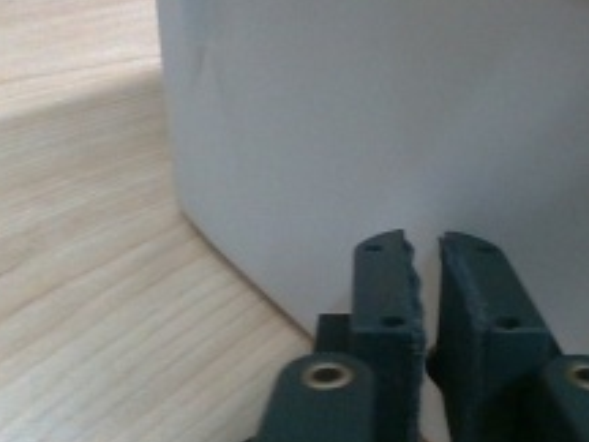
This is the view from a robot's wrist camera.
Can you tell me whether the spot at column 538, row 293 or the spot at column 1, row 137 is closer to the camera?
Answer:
The spot at column 538, row 293.
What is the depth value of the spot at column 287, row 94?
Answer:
About 4.8 inches.
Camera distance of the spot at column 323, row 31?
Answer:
About 4.1 inches.
